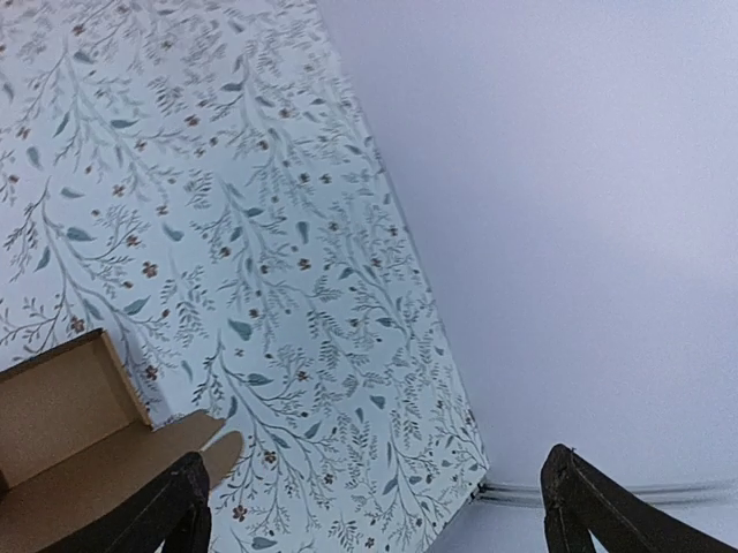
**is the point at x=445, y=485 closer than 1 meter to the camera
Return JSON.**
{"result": true}

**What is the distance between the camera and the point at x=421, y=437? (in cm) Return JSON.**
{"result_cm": 58.1}

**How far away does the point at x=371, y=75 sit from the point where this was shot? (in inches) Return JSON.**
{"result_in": 24.8}

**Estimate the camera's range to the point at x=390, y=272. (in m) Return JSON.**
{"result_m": 0.618}

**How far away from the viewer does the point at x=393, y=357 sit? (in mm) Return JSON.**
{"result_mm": 578}

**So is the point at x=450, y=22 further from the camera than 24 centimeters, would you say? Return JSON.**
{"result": true}

